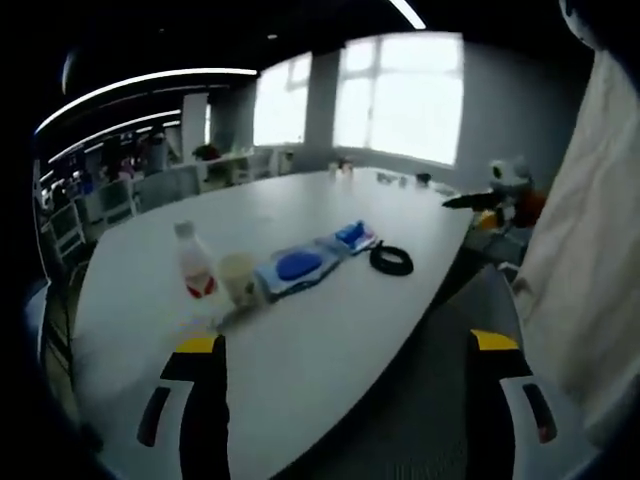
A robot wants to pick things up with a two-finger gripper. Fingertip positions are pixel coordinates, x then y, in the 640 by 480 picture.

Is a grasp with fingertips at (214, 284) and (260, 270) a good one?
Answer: Yes

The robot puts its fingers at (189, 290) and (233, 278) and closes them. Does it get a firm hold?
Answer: No

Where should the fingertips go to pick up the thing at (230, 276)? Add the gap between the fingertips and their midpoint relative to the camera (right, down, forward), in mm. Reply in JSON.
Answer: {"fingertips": [[214, 283], [260, 272]], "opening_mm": 87, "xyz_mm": [-178, 55, 335]}

